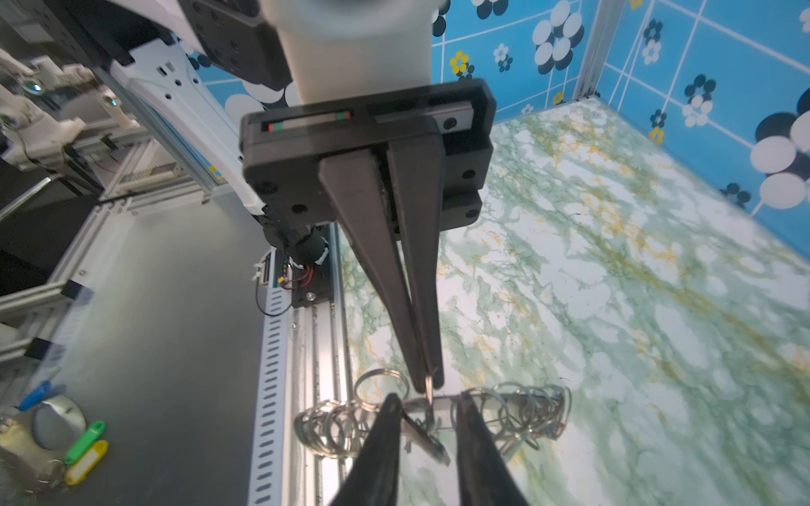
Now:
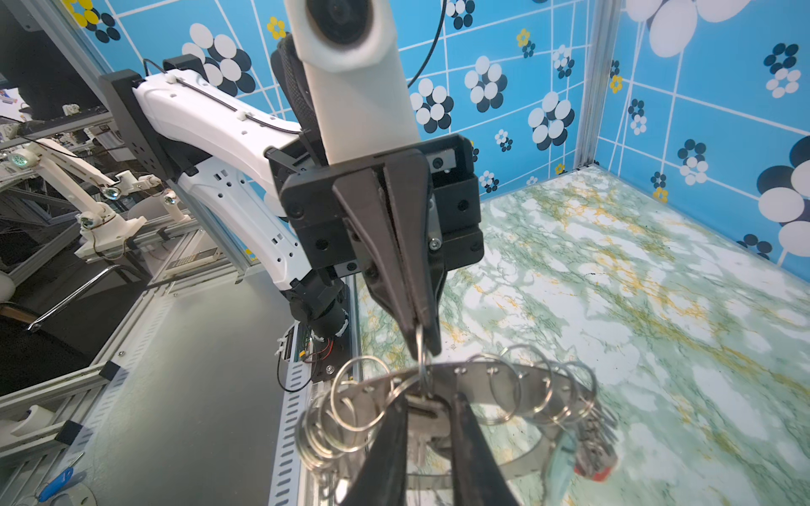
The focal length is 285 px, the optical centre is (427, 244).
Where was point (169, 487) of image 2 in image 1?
[156, 398]
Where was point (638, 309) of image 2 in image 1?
[616, 250]
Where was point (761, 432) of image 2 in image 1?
[702, 362]
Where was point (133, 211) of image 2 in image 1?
[66, 110]
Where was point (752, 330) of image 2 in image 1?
[715, 275]
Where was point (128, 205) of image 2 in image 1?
[60, 104]
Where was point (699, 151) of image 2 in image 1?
[707, 89]
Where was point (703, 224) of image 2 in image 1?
[692, 170]
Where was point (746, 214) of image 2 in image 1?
[736, 162]
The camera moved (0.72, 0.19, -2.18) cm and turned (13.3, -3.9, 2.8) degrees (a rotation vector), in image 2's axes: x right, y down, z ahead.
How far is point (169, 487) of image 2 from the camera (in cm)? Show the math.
Match in image 1: (156, 398)
Lens distortion: small, but non-square pixels can throw off triangulation
Estimated depth ≈ 40.6 cm
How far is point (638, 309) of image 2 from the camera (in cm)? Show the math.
Match in image 1: (616, 250)
Lens distortion: small
With the camera's turn undone = (616, 250) rotated by (-13.3, 3.9, -2.8) degrees = (653, 309)
Parallax in x = 653 - 638 = 15 px
Pixels from centre = 653 - 427 = 226 px
Depth = (focal length · move right - pixels from centre · move ahead) / parallax = (285 · 0.72 - 226 · (-2.18)) / 15 = (205.2 - (-492.68)) / 15 = 697.88 / 15 = 46.5 cm
